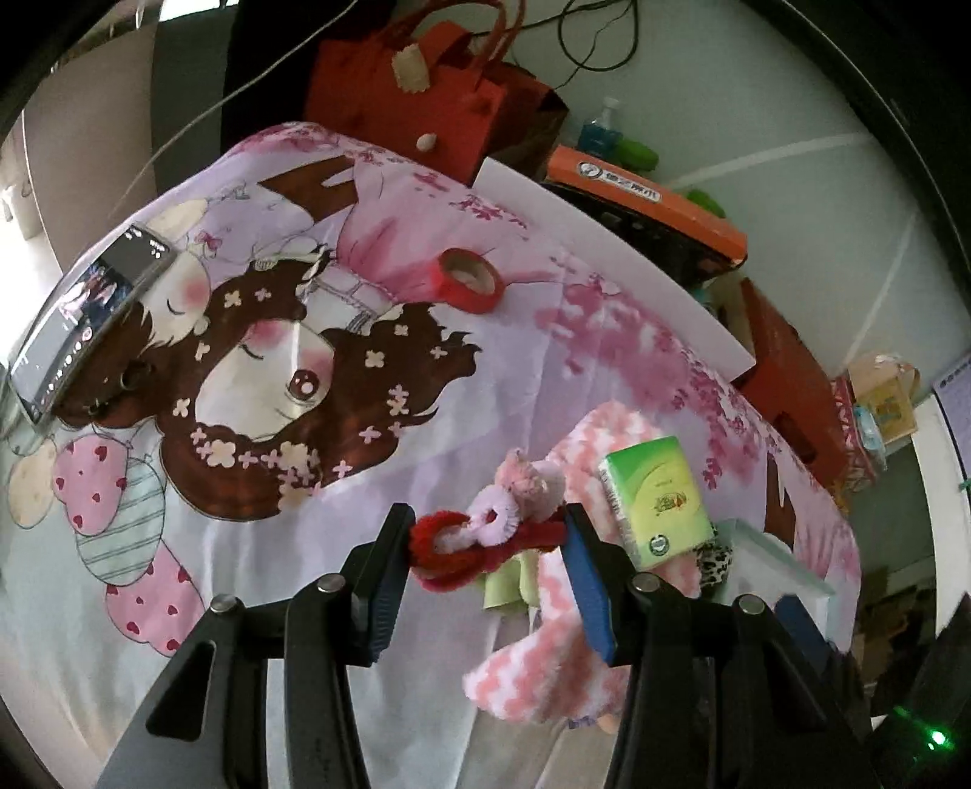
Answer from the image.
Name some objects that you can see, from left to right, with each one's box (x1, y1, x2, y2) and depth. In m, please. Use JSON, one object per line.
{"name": "red tape roll", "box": [430, 248, 506, 314], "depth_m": 0.273}
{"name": "pink fuzzy cloth", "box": [464, 402, 700, 722], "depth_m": 0.128}
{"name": "orange box", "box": [546, 146, 747, 268], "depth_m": 0.316}
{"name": "clear plastic bottle", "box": [577, 97, 622, 160], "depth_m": 0.449}
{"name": "green tissue pack", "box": [598, 437, 714, 569], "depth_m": 0.169}
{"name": "white tray", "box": [714, 520, 835, 640], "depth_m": 0.267}

